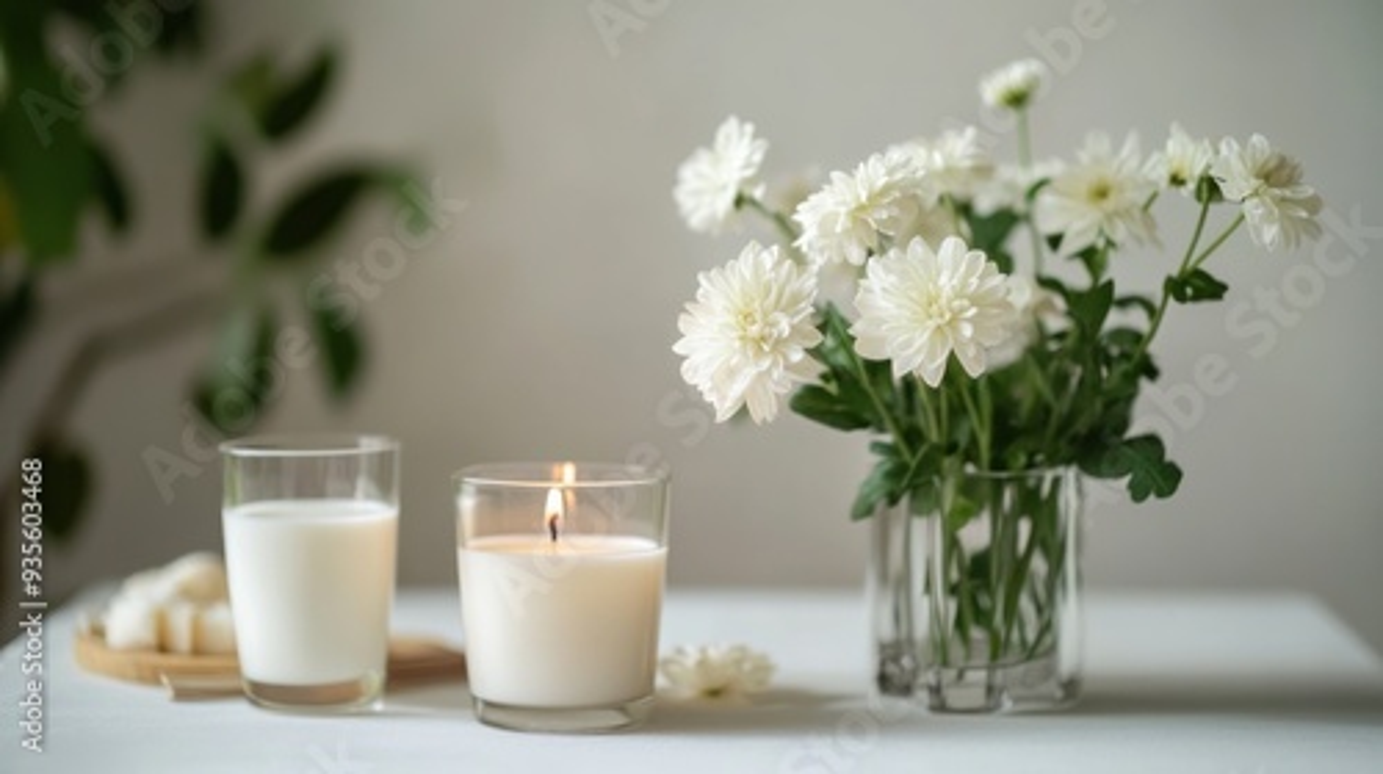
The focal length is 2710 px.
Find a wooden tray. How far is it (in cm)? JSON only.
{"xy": [228, 667], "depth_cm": 109.5}
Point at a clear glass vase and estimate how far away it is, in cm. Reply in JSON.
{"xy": [980, 592], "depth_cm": 105.2}
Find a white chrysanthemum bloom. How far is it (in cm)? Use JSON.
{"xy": [750, 333], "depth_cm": 95.8}
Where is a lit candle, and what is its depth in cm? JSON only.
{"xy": [562, 592], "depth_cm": 98.8}
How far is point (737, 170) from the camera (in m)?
1.047
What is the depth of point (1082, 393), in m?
1.039
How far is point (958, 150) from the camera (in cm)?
103.9
